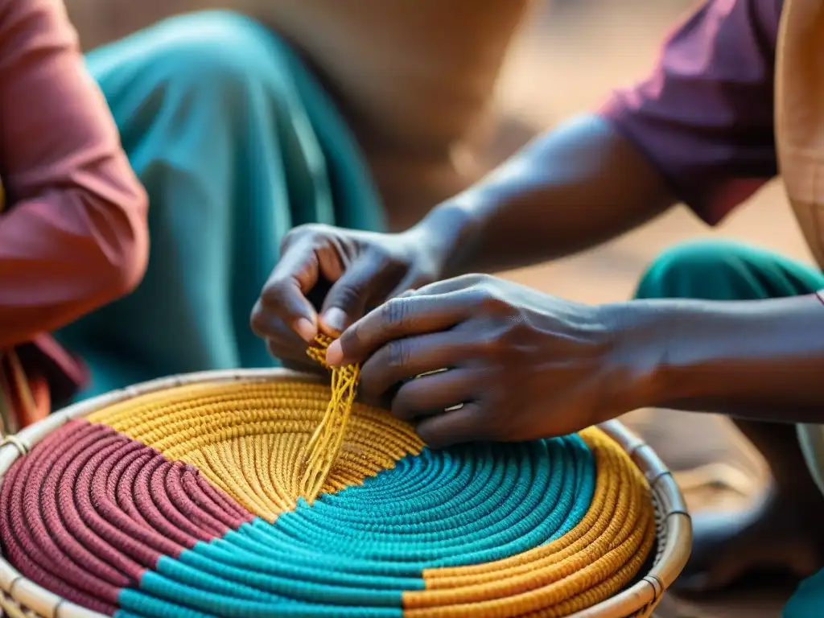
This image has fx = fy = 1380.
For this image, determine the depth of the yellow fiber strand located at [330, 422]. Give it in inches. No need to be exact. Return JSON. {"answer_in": 30}
